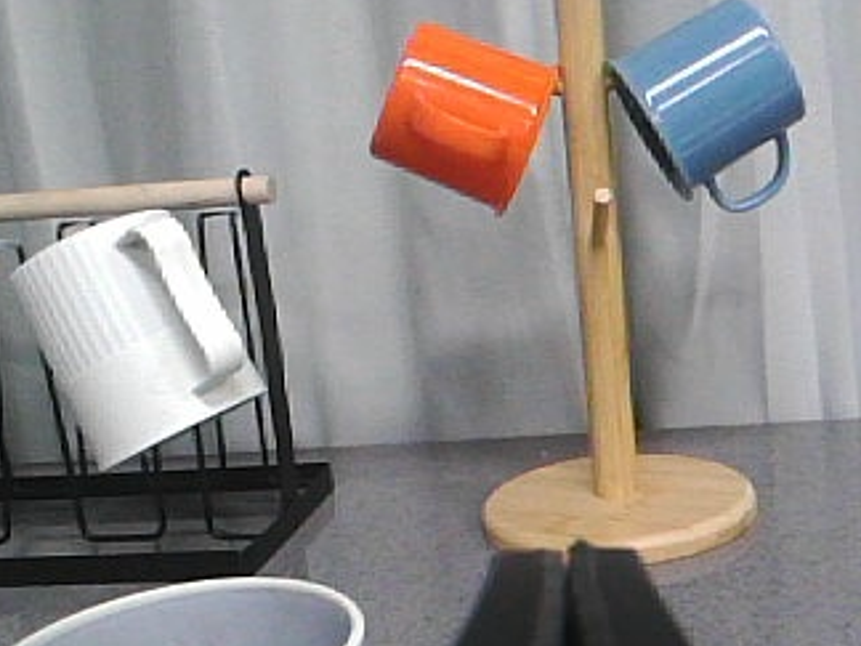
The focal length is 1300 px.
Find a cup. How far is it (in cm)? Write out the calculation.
Location: (710, 91)
Opposite edges: (652, 152), (794, 73)
Span in the image = √((794 - 652)² + (152 - 73)²) = 162 px
Physical span ≈ 7.2 cm
Depth = focal length · physical span / span in the image = 1300 · 7.2 / 162 = 57.8 cm
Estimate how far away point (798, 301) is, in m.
0.771
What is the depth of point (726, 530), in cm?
60.3
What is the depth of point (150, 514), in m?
0.690
